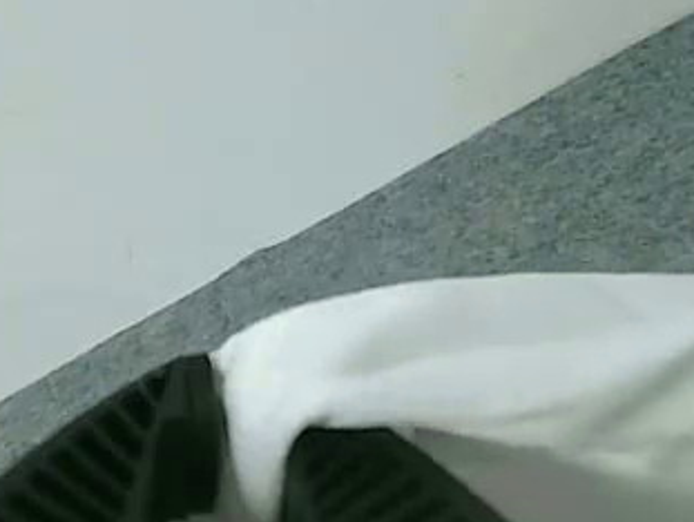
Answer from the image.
(1) Which would the camera see as farther away: pixel (x=177, y=418) or pixel (x=431, y=14)?
Solution: pixel (x=431, y=14)
(2) Between pixel (x=431, y=14) and pixel (x=128, y=344), what's the distance? In mm, please. Leave out the unit.
Solution: 286
(3) What depth does the camera see pixel (x=617, y=50) at? In mm, please. Leave out the unit.
Solution: 595
(4) i need the depth for pixel (x=650, y=179)
In mm, please. Leave out the unit.
Solution: 530
(5) what is distance of pixel (x=39, y=177) to the camera
In mm, please. Leave out the unit.
Solution: 571
(6) How far away does pixel (x=692, y=101) sit from the point where this was shot? In mm, please. Leave out the unit.
Solution: 547
(7) How much distance separates the camera from pixel (x=128, y=344)? In mm, please. Leave out the unit.
Solution: 652
